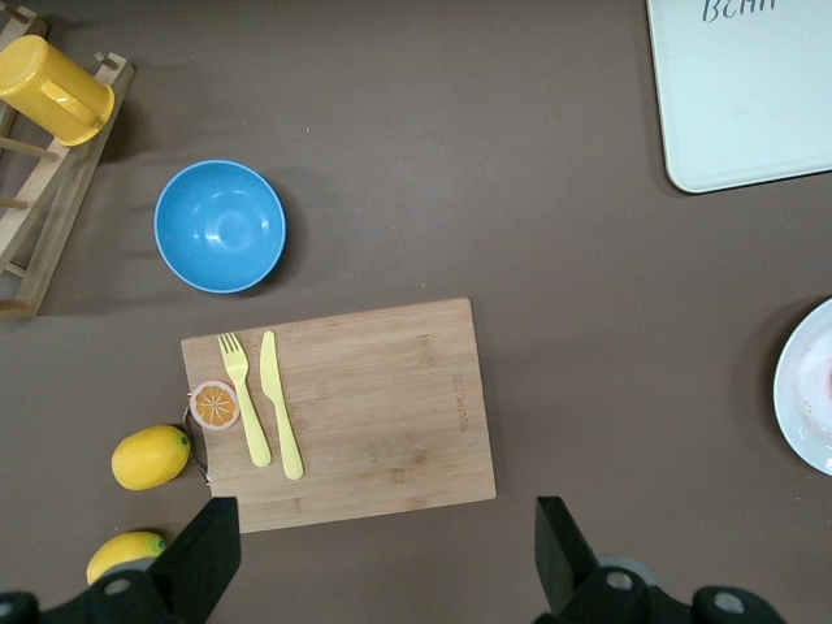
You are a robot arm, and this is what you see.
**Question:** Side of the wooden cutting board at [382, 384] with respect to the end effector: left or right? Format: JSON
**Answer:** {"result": "left"}

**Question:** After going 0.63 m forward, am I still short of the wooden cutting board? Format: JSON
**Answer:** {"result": false}

